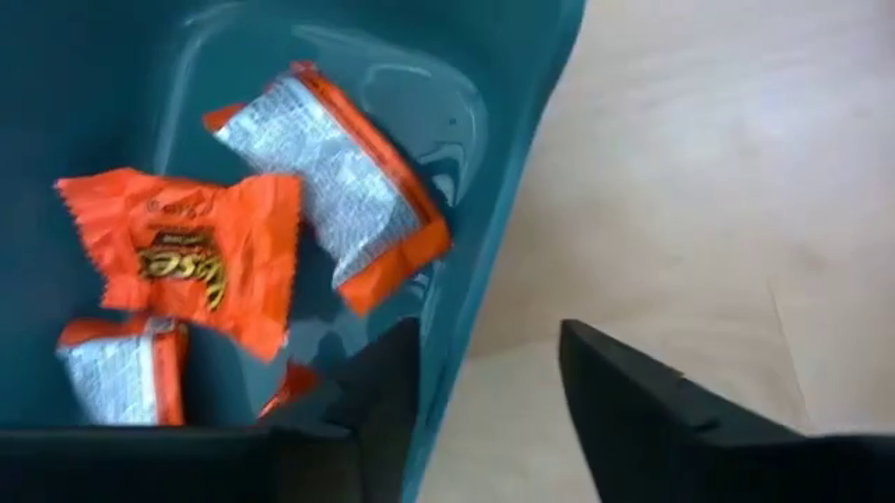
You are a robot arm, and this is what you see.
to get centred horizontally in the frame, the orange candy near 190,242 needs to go right.
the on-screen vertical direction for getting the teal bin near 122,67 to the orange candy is down
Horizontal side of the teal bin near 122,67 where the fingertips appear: right
